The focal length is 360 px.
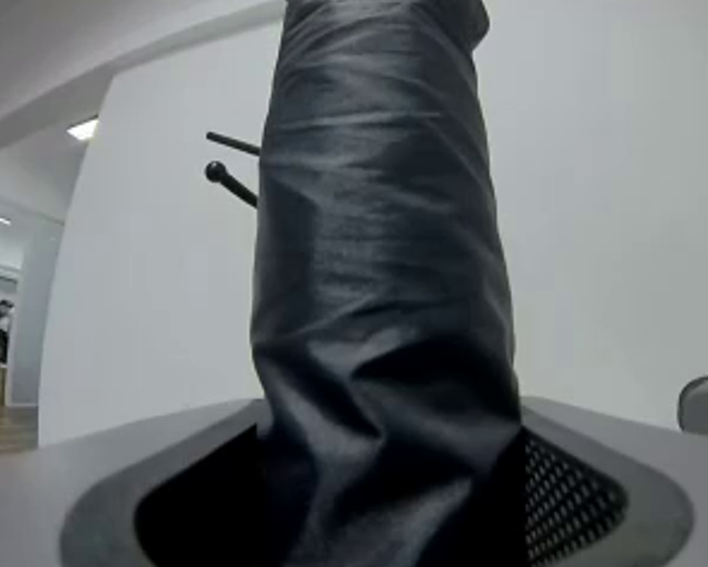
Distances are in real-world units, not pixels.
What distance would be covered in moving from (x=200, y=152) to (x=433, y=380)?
1.020m

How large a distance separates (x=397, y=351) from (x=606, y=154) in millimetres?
751

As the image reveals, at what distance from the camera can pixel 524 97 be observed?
657mm

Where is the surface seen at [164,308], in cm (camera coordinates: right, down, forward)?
(-46.6, 7.3, 86.0)

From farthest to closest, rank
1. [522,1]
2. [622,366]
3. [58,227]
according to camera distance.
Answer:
[58,227] → [522,1] → [622,366]

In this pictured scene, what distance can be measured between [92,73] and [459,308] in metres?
1.826

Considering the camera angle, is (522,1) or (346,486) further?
(522,1)

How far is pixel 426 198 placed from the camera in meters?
0.082

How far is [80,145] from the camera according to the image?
10.200 ft

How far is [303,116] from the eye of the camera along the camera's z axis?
0.289ft

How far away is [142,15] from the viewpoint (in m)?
1.170

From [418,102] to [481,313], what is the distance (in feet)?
0.182

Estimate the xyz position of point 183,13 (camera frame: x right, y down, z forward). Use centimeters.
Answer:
(-65.0, -95.2, 103.5)

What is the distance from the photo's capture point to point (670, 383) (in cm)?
50.3

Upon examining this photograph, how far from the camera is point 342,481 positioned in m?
0.076

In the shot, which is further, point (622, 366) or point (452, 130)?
point (622, 366)

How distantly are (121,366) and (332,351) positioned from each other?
3.354ft

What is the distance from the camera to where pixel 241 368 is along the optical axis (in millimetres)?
763

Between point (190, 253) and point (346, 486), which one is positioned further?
point (190, 253)

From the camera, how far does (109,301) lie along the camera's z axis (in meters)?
0.936

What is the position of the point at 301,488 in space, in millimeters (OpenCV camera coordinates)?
(-12, 48, 81)

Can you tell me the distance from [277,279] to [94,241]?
1211 mm

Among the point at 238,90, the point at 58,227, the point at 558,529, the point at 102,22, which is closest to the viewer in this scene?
the point at 558,529
